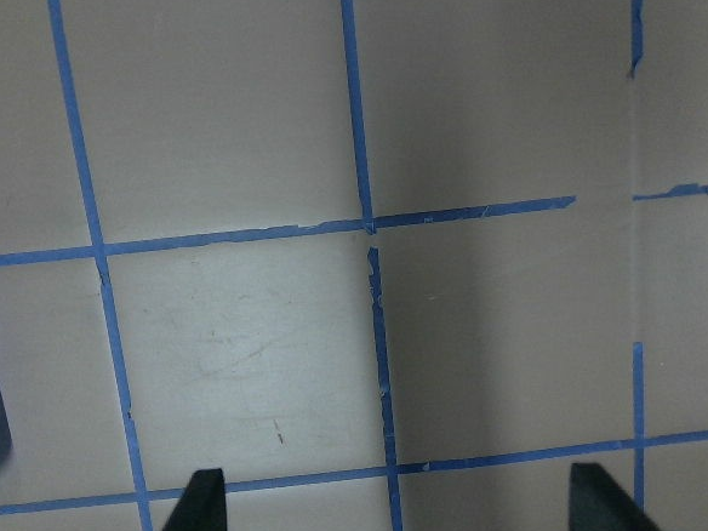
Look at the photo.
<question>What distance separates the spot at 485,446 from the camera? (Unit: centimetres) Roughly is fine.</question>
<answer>54 centimetres</answer>
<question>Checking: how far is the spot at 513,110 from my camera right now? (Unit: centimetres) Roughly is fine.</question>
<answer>49 centimetres</answer>
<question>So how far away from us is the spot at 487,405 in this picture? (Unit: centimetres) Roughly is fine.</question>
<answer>53 centimetres</answer>
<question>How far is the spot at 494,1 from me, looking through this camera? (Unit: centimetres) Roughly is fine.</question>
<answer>48 centimetres</answer>
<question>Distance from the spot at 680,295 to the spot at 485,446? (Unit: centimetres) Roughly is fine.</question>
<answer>23 centimetres</answer>
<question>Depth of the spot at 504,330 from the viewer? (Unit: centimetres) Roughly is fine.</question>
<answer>52 centimetres</answer>
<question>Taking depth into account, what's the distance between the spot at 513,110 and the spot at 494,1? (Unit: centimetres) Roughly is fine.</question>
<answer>9 centimetres</answer>
